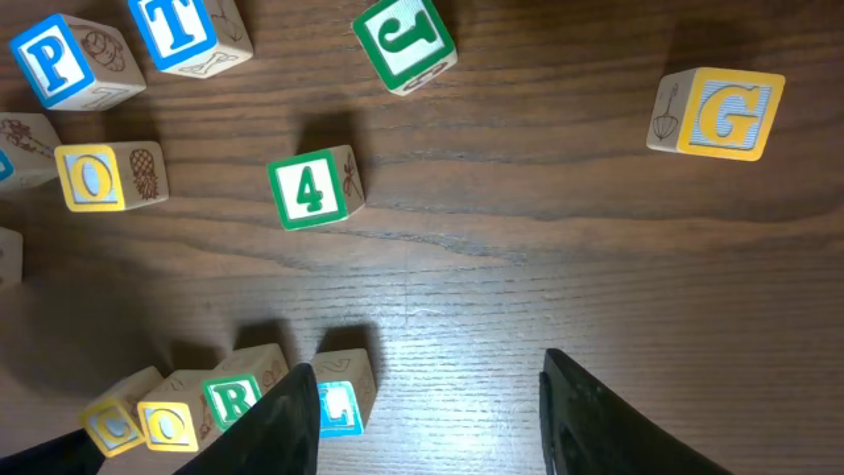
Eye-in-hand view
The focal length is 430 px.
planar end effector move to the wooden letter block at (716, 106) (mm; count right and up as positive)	[+106, +50]
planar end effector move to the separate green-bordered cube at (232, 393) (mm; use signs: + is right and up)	[-91, -86]
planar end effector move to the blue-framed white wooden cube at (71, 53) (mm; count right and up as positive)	[-144, +67]
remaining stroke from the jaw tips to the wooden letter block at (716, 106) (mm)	85
